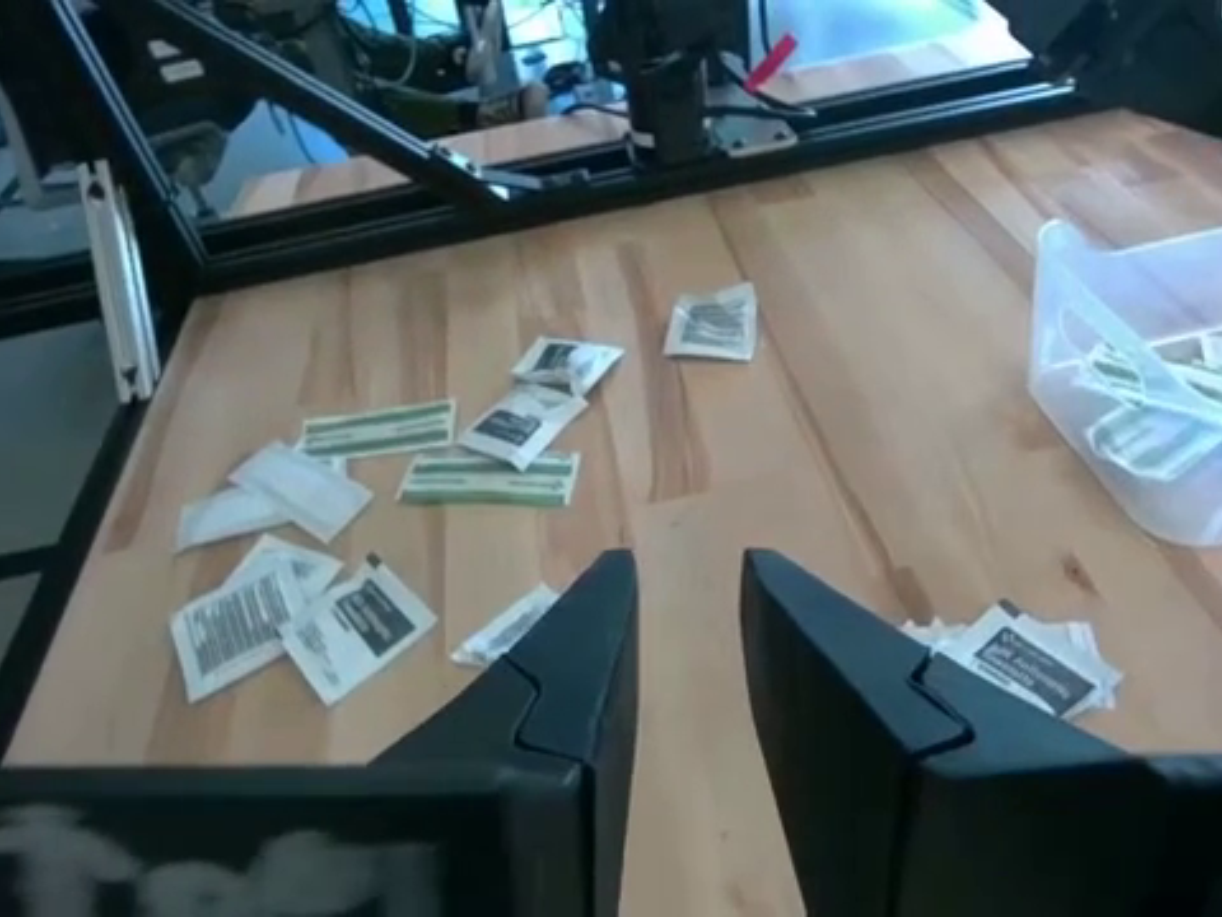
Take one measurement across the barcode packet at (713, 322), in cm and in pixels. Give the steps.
Actual size ≈ 5.0 cm
Opposite edges: (670, 322), (757, 322)
Size in the image = 757 - 670 = 87 px
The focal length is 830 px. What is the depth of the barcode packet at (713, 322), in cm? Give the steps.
Depth = focal length * actual size / size in the image = 830 * 5.0 / 87 = 47.7 cm
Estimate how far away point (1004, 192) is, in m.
0.54
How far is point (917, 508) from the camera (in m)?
0.36
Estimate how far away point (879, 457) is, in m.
0.39
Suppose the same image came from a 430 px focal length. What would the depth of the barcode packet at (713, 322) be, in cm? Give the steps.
Depth = focal length * actual size / size in the image = 430 * 5.0 / 87 = 24.7 cm
